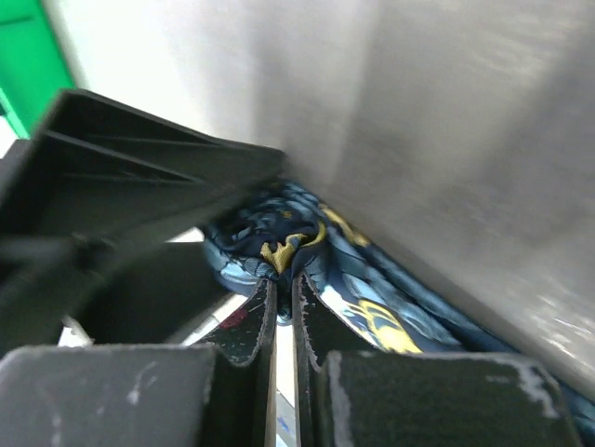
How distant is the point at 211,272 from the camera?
0.569ft

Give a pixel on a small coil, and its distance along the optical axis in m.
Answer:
[271, 234], 0.139 m

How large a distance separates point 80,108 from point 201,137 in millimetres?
43

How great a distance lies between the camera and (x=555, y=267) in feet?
0.280

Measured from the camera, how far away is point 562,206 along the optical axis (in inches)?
3.06

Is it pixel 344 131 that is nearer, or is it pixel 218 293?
pixel 344 131

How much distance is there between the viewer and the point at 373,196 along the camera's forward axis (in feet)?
0.393

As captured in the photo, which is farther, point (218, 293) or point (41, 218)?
point (218, 293)

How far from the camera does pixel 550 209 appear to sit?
0.263 ft

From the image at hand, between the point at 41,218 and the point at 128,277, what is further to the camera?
the point at 128,277

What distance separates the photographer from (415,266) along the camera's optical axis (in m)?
0.121

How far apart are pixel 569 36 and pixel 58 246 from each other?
122mm

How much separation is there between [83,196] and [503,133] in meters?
0.120

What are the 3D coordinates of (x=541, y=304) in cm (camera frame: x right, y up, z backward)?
(6.3, -2.0, -9.3)

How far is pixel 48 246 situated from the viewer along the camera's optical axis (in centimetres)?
9.4

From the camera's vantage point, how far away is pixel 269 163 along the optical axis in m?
0.141

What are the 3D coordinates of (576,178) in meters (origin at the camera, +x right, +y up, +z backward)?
(0.057, 0.010, -0.073)

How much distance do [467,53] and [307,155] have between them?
0.067 metres
